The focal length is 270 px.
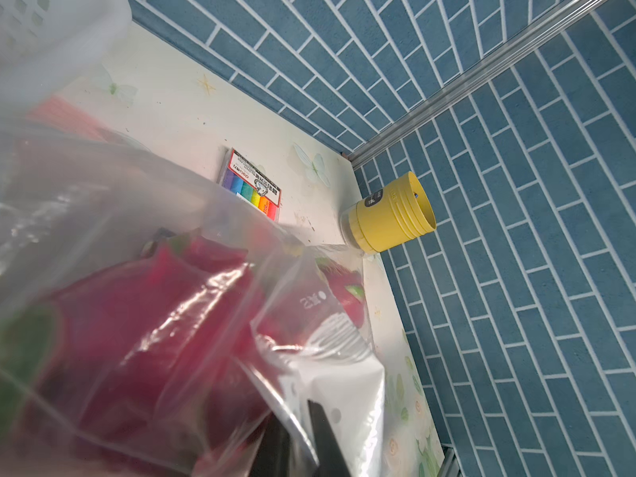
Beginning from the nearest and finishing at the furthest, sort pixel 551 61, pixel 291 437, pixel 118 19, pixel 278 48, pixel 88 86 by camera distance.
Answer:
pixel 291 437
pixel 118 19
pixel 88 86
pixel 278 48
pixel 551 61

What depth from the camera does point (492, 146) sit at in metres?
0.612

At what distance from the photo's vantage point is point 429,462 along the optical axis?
1.709 ft

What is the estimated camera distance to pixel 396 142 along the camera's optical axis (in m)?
0.740

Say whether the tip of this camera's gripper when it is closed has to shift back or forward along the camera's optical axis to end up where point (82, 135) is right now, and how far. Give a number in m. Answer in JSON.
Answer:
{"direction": "forward", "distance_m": 0.136}

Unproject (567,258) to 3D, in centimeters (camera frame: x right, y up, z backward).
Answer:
(45.0, -3.5, -52.3)

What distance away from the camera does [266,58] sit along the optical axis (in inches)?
18.18

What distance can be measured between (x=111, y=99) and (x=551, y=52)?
745mm

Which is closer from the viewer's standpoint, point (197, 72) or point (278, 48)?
point (197, 72)

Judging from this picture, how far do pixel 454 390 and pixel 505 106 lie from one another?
58.2cm

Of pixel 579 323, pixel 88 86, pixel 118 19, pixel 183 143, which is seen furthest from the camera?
pixel 579 323

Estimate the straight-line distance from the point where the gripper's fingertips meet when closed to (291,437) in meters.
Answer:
0.018

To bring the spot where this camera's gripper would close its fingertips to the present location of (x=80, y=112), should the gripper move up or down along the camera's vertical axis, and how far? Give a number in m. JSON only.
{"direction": "up", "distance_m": 0.165}

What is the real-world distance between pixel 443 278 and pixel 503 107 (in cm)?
35.8

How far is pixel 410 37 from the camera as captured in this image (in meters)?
0.513

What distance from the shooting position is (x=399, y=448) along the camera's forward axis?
451mm

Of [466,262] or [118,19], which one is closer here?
[118,19]

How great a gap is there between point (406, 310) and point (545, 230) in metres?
0.314

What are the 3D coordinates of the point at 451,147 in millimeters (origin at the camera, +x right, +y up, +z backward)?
(305, 194, -660)

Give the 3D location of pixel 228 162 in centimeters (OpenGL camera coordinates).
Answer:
(-11.9, 9.1, -34.7)

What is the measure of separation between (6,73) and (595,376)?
0.777 metres

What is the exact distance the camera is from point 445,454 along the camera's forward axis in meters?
0.590

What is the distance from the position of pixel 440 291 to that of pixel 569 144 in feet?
1.127

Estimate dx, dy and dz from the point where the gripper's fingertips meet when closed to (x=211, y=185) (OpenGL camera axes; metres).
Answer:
(-0.122, 0.116, -0.225)

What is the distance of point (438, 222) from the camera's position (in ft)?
2.172

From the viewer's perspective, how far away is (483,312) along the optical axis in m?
0.590
